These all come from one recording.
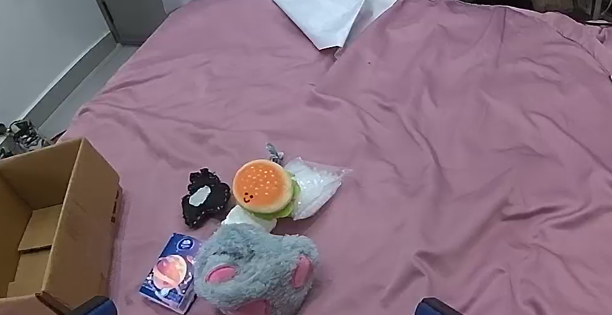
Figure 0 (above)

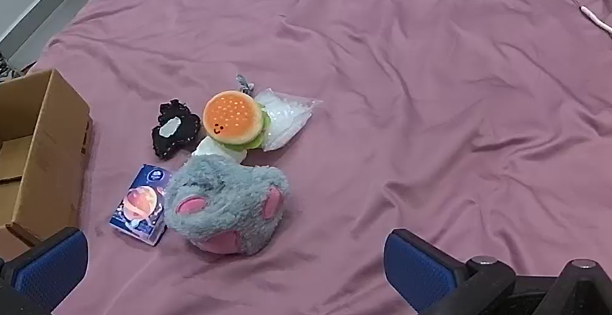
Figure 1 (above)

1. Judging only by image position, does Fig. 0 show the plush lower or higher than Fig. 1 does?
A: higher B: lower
B: lower
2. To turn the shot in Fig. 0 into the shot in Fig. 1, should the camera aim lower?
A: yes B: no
A: yes
